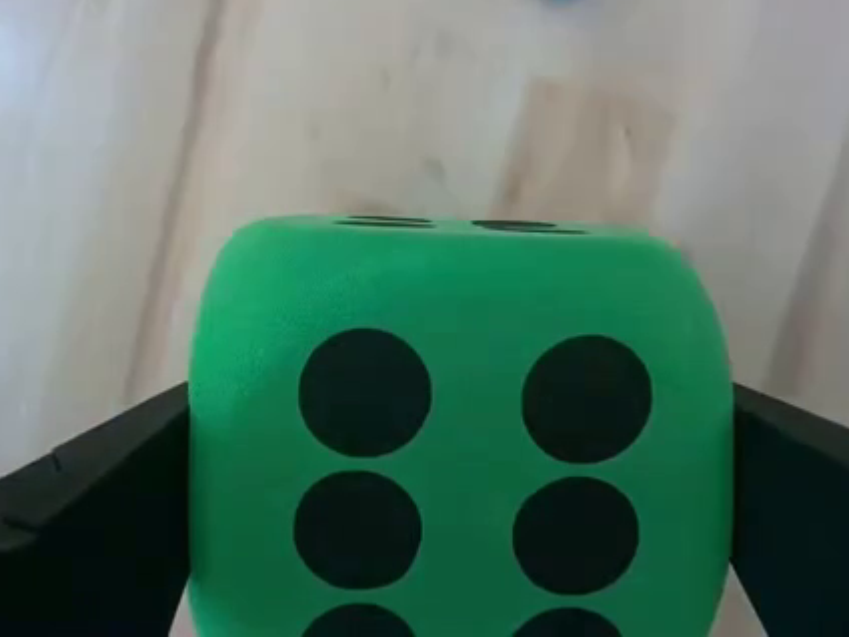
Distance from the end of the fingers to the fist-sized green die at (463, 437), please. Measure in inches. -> 1.1 in
